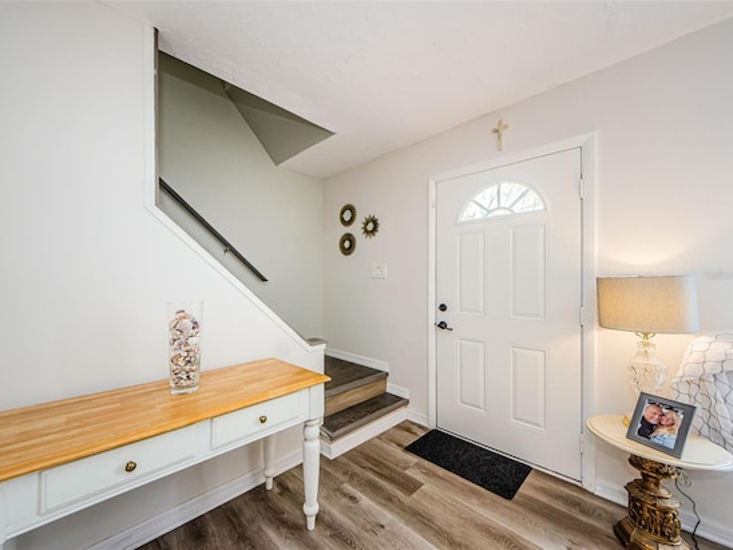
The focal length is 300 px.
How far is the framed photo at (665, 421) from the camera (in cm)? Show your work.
Opposite edges: (631, 415), (688, 433)
Actual size ~ 26.1 cm
Apparent size = sqrt((688 - 631)**2 + (433 - 415)**2) = 60 px
Distance = focal length * actual size / apparent size = 300 * 26.1 / 60 = 130.5 cm
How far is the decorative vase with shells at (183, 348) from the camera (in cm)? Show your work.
Opposite edges: (184, 302), (183, 394)
Actual size ~ 37.7 cm
Apparent size = sqrt((184 - 183)**2 + (394 - 302)**2) = 92 px
Distance = focal length * actual size / apparent size = 300 * 37.7 / 92 = 122.9 cm
